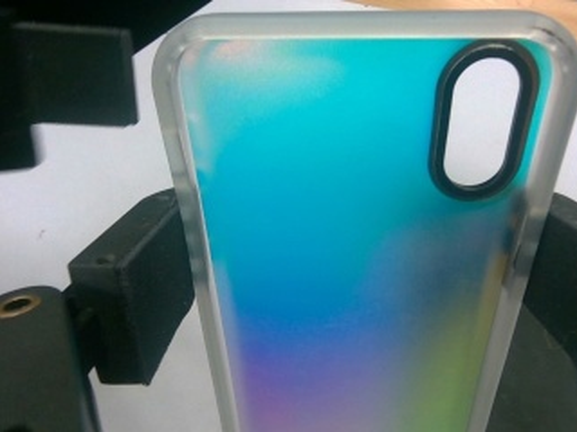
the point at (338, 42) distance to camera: 6cm
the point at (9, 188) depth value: 36cm
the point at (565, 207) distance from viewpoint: 8cm
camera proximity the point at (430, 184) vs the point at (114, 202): the point at (430, 184)
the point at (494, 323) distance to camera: 8cm
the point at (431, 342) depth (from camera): 9cm
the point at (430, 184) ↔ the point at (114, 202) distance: 29cm
